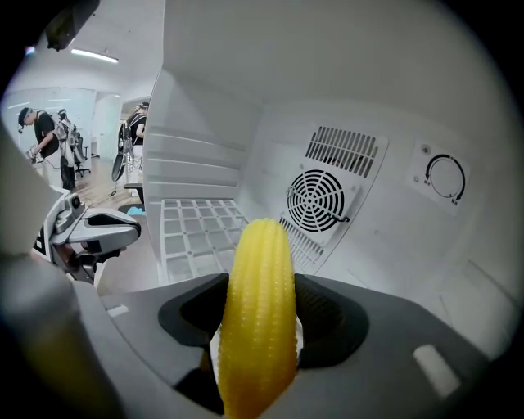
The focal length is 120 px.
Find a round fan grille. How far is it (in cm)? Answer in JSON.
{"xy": [323, 200], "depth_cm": 13.9}
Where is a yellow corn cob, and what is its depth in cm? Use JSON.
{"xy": [257, 316], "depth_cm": 6.9}
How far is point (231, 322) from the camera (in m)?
0.070
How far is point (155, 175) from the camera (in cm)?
17.1
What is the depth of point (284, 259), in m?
0.100
